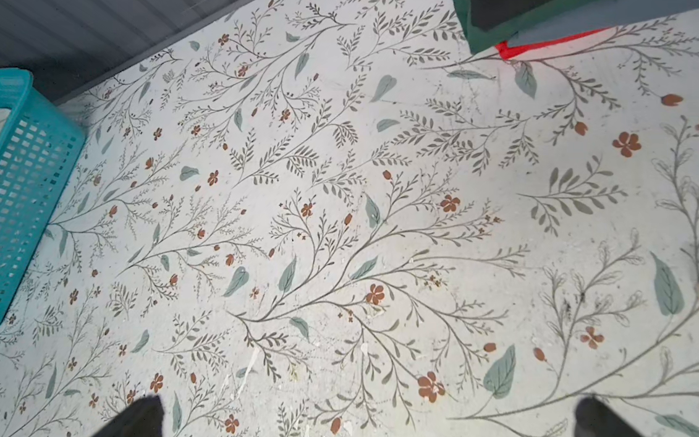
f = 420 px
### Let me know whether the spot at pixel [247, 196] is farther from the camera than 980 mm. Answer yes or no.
no

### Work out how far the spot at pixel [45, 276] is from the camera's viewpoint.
582 mm

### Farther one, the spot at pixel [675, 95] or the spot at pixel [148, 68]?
the spot at pixel [148, 68]

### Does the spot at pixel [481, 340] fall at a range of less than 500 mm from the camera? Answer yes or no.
yes

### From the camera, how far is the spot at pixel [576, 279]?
268 mm

